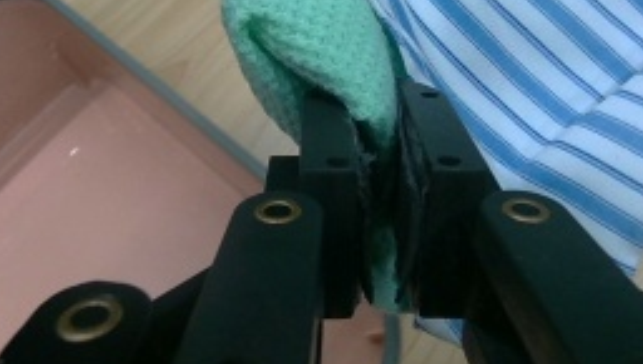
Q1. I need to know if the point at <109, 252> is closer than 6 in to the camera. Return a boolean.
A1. False

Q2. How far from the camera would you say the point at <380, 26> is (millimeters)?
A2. Roughly 103 mm

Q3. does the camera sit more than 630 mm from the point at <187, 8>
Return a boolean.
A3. False

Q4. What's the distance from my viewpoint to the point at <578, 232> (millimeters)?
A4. Roughly 67 mm

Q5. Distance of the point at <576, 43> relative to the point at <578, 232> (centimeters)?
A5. Roughly 5.9 cm

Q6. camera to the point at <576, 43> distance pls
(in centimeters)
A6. Roughly 11.0 cm

